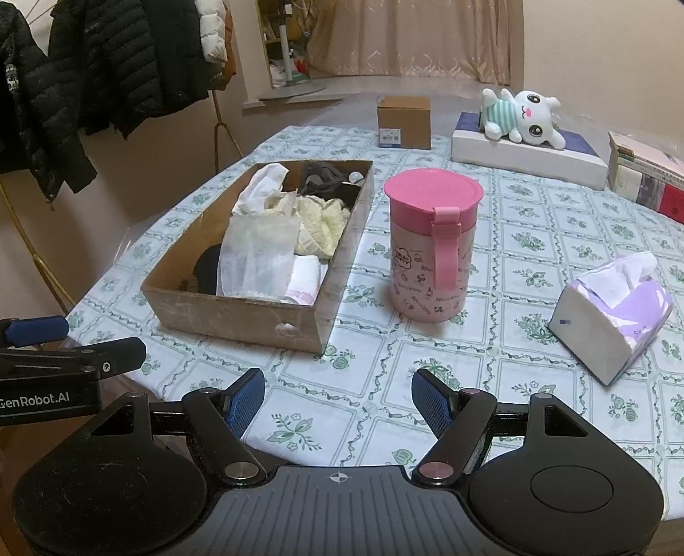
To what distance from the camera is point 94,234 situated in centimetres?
116.6

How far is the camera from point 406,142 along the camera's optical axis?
72.2 cm

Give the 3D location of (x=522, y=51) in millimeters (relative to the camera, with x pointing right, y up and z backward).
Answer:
(803, 1025, -1063)

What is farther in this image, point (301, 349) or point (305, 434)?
point (301, 349)

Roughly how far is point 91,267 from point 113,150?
1.757 ft

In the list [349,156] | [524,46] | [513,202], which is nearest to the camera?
[513,202]

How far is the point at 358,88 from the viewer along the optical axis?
1.587m

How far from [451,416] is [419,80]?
2102 mm

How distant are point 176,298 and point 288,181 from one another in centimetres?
32.9

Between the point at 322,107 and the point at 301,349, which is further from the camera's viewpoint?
the point at 322,107

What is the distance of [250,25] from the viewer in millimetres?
1469

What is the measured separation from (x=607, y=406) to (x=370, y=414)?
0.232 metres

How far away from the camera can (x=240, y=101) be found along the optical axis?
1676 millimetres

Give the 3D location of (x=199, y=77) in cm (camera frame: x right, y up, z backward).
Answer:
(-49.1, 70.2, -92.3)

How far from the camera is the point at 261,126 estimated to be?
5.717 ft

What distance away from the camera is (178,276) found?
0.387 meters

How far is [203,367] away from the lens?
0.320 m

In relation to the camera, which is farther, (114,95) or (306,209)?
(114,95)

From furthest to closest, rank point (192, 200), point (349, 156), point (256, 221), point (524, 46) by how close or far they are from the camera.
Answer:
point (524, 46)
point (349, 156)
point (192, 200)
point (256, 221)

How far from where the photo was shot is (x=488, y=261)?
40.0cm

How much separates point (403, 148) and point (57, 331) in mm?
741

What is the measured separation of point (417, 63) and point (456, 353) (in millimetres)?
2186

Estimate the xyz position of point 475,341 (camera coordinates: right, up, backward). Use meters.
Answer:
(0.134, -0.063, -0.309)
